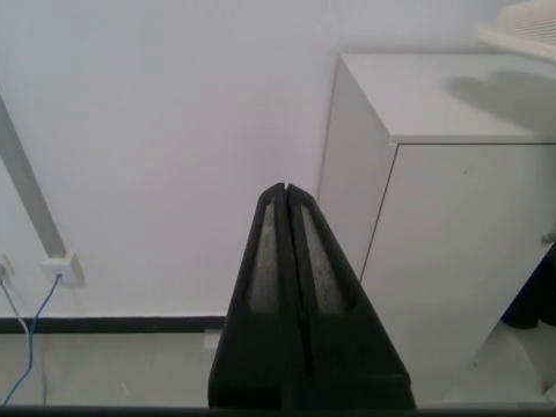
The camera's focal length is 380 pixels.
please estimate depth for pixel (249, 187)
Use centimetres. about 77.8 centimetres
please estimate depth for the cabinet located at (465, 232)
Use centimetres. about 48.7 centimetres
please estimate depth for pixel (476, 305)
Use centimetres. about 60.5 centimetres
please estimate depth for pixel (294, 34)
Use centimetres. about 59.9 centimetres
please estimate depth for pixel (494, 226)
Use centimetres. about 48.8 centimetres
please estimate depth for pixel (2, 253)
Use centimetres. about 84.6 centimetres
